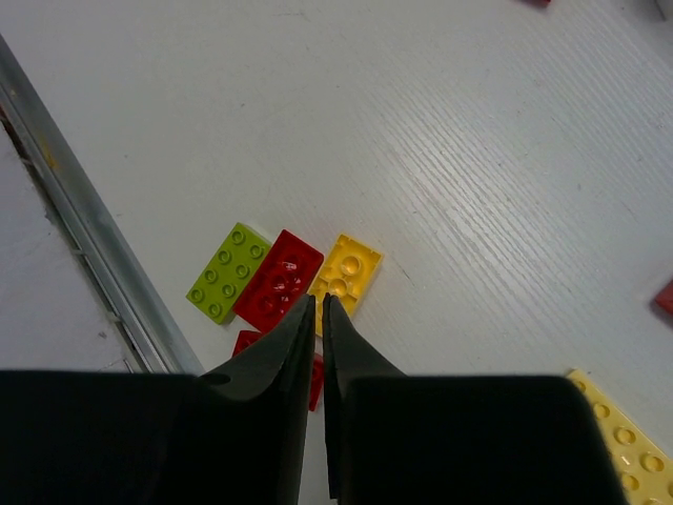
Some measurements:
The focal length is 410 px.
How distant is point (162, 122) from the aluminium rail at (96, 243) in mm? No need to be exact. Approximately 109 millimetres.
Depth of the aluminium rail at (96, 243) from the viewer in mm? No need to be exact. Approximately 323 millimetres.
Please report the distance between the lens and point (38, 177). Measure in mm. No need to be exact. Approximately 338 millimetres.
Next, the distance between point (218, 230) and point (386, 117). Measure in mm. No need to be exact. Approximately 144 millimetres.
